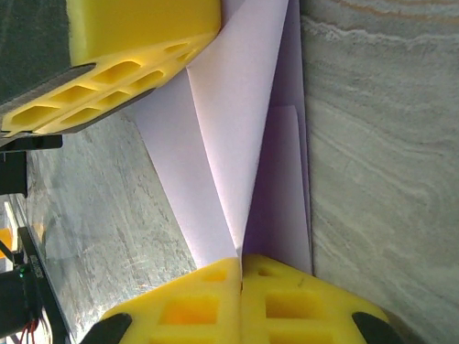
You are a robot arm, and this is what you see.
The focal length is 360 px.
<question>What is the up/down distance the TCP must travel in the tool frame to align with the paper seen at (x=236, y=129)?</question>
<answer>up by 3 cm</answer>
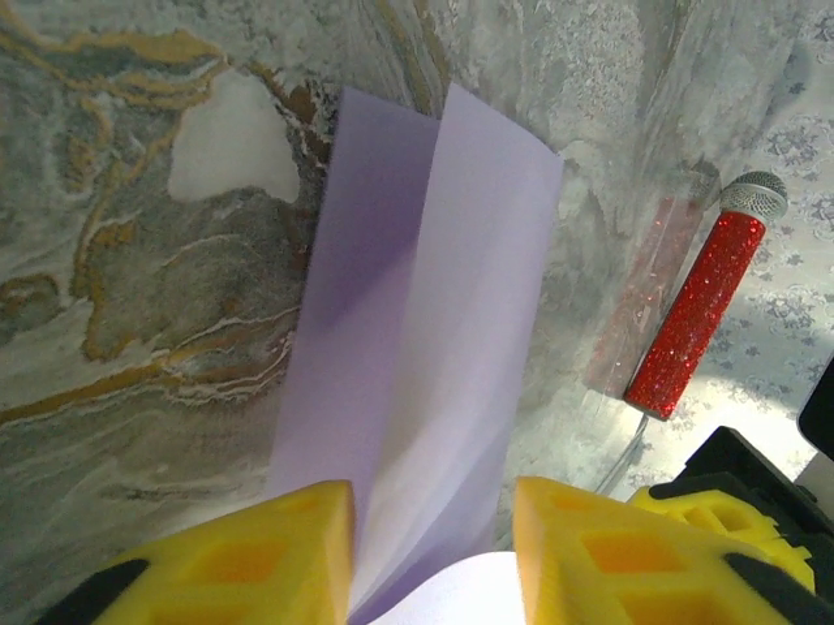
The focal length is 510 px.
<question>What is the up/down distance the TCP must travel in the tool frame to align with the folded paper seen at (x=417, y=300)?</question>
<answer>up by 3 cm</answer>
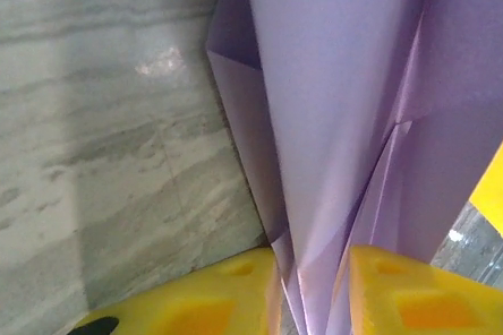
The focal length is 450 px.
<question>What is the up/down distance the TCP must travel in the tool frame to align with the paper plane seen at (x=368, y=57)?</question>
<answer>up by 4 cm</answer>
